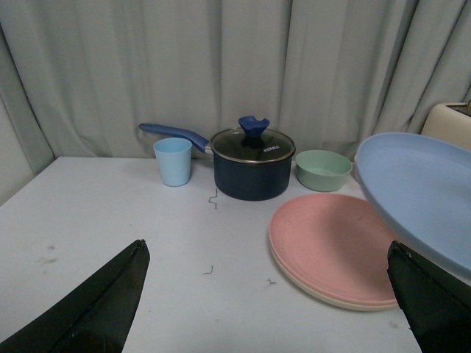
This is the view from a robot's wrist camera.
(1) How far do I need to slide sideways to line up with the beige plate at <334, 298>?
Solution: Right 11.1 centimetres
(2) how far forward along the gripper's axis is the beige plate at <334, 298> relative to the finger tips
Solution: 15.7 centimetres
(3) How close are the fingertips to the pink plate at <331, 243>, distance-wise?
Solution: 39.3 centimetres
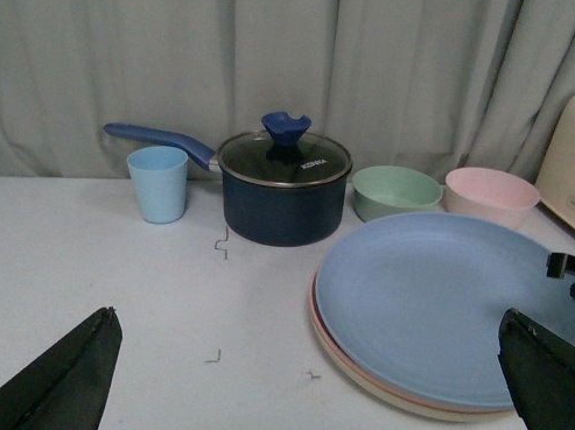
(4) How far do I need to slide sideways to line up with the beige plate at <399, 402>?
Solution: Right 10.2 centimetres
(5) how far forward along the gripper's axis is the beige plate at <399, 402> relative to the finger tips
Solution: 16.1 centimetres
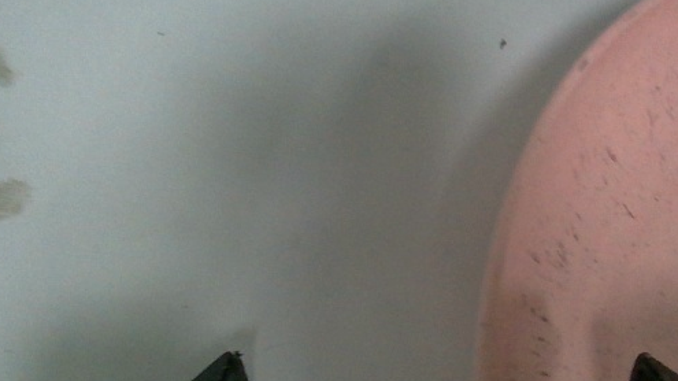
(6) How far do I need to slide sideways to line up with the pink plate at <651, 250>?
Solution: Right 5.5 centimetres
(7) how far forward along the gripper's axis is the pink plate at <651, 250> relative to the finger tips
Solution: 3.2 centimetres
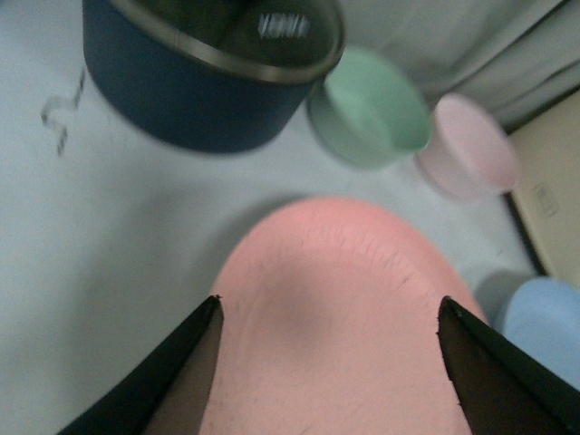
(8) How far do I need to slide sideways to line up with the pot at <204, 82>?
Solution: Left 5.4 centimetres
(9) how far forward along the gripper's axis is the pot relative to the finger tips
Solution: 12.6 centimetres
